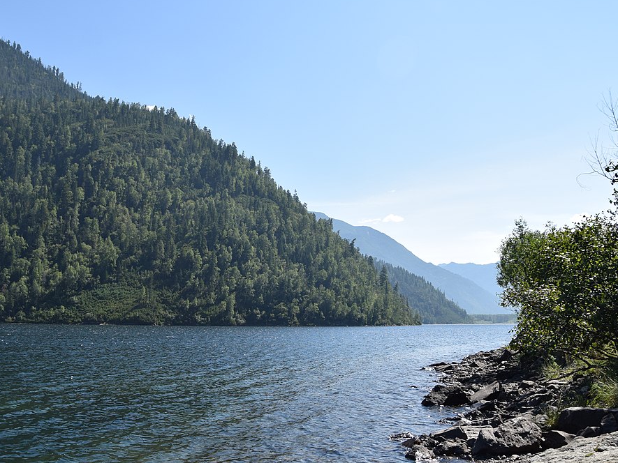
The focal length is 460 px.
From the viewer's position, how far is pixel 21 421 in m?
30.1

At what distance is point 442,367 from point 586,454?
60.1m

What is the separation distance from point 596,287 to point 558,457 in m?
15.6

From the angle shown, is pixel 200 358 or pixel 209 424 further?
pixel 200 358

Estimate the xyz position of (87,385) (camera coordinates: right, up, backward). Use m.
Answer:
(-23.38, -16.23, -46.00)

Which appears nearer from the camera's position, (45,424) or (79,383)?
(45,424)

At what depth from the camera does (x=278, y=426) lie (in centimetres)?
3086

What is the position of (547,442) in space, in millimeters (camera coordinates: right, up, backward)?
(10632, -9482, -20841)

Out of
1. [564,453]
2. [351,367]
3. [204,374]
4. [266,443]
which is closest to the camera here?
[564,453]

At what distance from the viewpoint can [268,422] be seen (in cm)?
3186

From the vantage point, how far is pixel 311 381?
53.3 m

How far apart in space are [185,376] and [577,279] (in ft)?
142

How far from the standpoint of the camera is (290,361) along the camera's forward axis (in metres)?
76.5

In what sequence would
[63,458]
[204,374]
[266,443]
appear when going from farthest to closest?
[204,374]
[266,443]
[63,458]

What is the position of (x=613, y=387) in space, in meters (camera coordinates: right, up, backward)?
(14.54, -7.52, -22.65)

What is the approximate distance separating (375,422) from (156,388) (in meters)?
23.9

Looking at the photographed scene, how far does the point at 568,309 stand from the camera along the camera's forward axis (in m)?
27.1

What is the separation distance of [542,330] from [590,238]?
6.30m

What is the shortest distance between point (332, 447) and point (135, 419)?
1492 centimetres

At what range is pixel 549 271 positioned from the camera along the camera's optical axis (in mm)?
33033

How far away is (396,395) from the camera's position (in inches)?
1738

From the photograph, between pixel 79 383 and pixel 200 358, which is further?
pixel 200 358

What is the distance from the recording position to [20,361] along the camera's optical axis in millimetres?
64730
